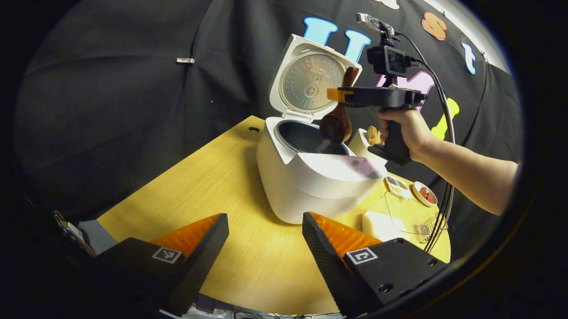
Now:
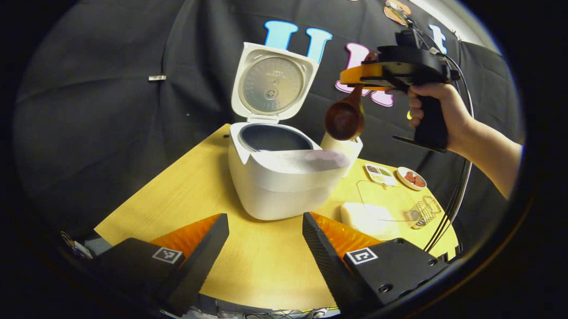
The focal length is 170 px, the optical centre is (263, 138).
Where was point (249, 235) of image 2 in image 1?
[272, 238]
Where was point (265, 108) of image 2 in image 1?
[302, 105]
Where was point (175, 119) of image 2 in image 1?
[199, 106]
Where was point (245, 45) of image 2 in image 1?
[294, 37]
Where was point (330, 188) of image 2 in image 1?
[359, 196]
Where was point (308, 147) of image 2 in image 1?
[344, 152]
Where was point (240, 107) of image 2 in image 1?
[277, 101]
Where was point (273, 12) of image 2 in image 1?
[313, 9]
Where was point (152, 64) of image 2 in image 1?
[182, 46]
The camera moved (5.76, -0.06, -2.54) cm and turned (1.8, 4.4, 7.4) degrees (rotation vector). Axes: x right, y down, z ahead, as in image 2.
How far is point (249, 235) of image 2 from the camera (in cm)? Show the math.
In image 1: (272, 238)
Lens distortion: too large to triangulate
Estimated depth ≈ 31.0 cm
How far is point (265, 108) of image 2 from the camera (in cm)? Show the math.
In image 1: (302, 105)
Lens distortion: too large to triangulate
Estimated depth ≈ 52.4 cm
